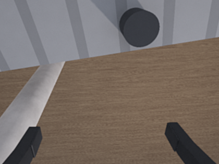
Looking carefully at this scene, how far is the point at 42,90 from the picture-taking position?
0.469 meters

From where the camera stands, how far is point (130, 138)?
4.994ft

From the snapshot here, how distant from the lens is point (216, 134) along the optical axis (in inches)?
62.36

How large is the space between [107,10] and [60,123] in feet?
4.386

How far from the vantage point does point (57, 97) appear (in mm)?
1180

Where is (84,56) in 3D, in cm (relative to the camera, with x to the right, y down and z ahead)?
(-3.3, -3.4, 18.7)

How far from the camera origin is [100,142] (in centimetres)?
152.1

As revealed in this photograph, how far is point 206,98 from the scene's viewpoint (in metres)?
1.307

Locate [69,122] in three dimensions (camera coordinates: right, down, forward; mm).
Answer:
(-370, 360, 1343)

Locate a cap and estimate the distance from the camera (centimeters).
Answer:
[139,27], 14.2 centimeters

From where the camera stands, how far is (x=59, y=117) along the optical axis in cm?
130.4

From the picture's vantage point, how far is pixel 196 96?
4.222ft
